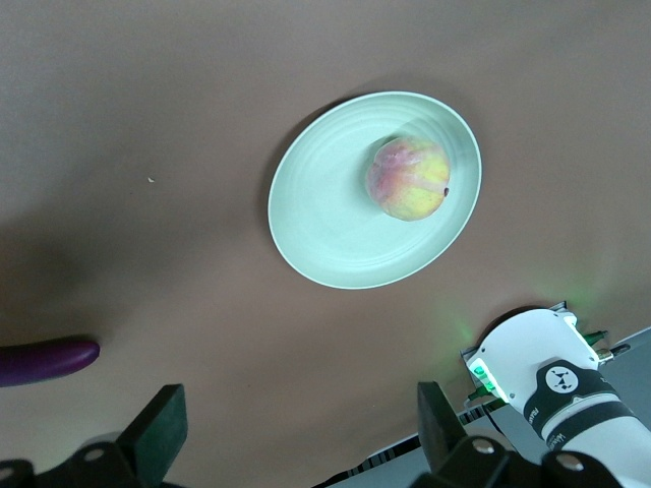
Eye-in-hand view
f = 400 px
What would you say the width of the peach is? Measure in centimetres. Return JSON. -> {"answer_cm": 7}
What's the depth to the peach? Measure in centimetres. Return JSON. -> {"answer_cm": 34}
